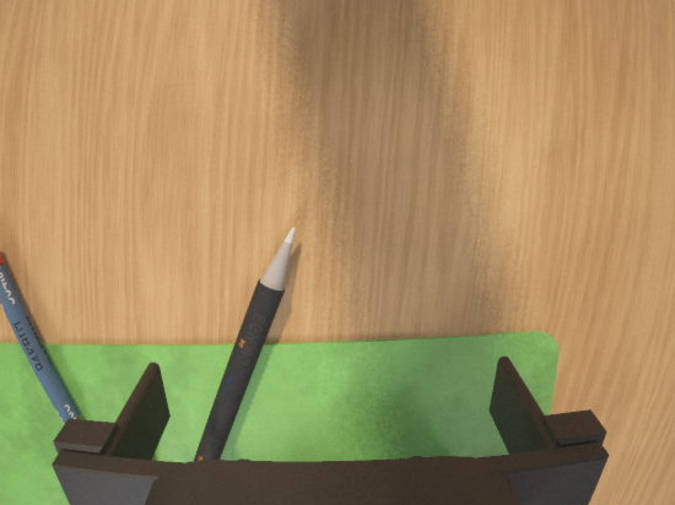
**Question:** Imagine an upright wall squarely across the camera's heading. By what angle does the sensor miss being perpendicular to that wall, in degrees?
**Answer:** 10

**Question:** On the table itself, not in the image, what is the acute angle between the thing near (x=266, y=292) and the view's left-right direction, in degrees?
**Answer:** 68

